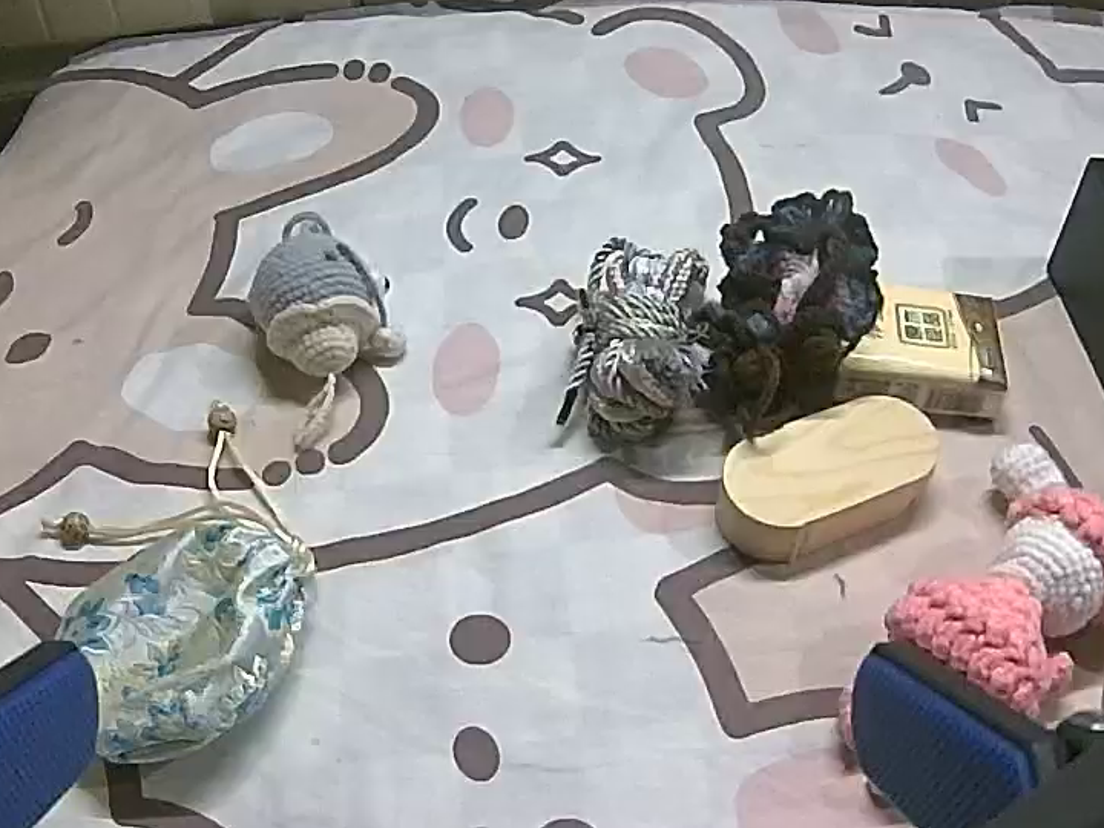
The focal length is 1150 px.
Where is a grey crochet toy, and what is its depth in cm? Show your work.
Location: (318, 299)
Edge pixels: (264, 347), (386, 306)
Span in pixels = sqrt((386 - 264)**2 + (347 - 306)**2) = 129 px
True span ~ 5.3 cm
Distance from the camera = focal length * true span / span in pixels = 1150 * 5.3 / 129 = 47.2 cm
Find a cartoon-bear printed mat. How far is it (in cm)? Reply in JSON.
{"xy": [555, 649], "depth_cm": 39.6}
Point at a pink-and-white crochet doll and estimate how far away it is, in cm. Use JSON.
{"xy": [1038, 572], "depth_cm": 36.0}
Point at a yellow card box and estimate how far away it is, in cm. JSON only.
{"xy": [931, 348], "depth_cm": 44.6}
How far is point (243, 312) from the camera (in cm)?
51.3
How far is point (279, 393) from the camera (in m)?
0.482
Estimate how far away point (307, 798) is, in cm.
36.4
